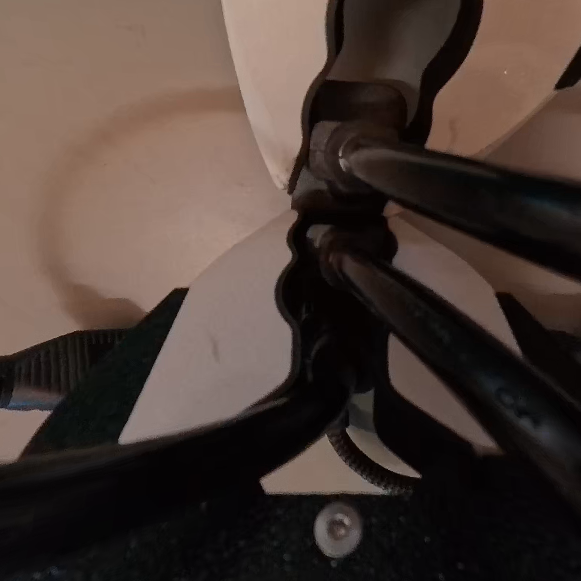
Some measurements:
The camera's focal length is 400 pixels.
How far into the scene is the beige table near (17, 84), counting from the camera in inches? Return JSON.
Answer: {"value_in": 6.5}
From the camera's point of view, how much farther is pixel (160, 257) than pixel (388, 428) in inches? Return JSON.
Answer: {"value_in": 4.2}
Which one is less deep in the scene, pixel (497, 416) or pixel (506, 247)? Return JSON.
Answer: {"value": "pixel (506, 247)"}
